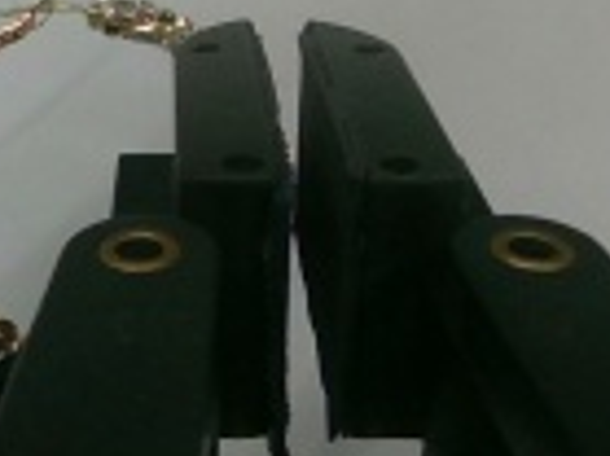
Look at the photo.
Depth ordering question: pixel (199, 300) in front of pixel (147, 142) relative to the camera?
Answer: yes
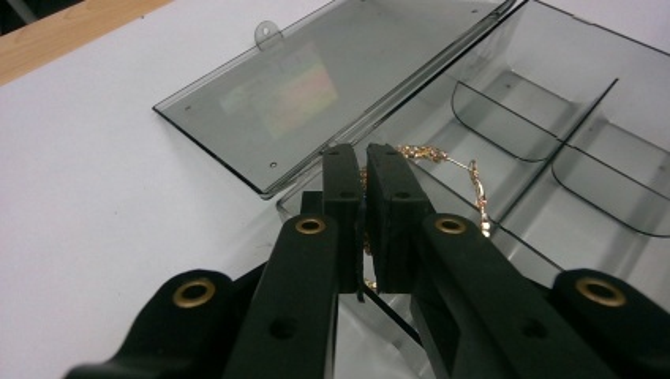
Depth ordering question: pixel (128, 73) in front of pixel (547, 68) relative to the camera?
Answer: no
